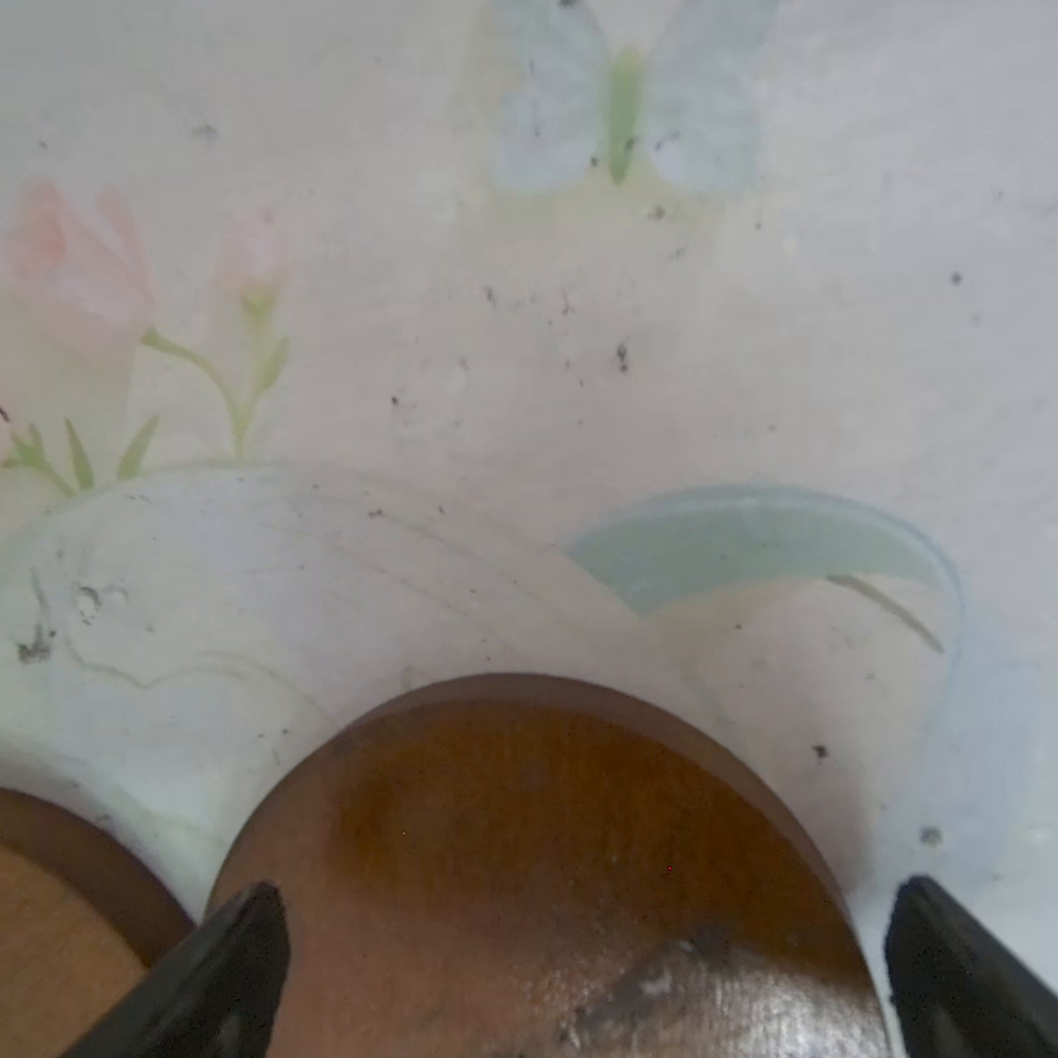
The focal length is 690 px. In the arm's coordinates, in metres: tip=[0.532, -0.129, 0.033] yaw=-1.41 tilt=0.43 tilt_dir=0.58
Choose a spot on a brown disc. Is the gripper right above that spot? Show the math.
Brown disc: at (548, 1001)
Where the gripper would land: (590, 910)
Offset right in the picture ≈ -0.006 m
Offset up in the picture ≈ -0.014 m
Picture right, in the arm's axes = (cos(yaw), sin(yaw)) = (cos(-1.41), sin(-1.41)) = (0.160, -0.987)
Picture up, in the arm's axes = (-sin(yaw), cos(yaw)) = (0.987, 0.160)
Move = offset right · picture right + offset up · picture up = -0.006 · (0.160, -0.987) + (-0.014) · (0.987, 0.160) = (-0.015, 0.004) m
New position = tip + move = (0.532, -0.129) + (-0.015, 0.004) = (0.517, -0.125) m
Length of the move = √((-0.015)² + 0.004²) = 0.016 m
Lined up (within 0.02 m)? 0.016 < 0.02, so yes
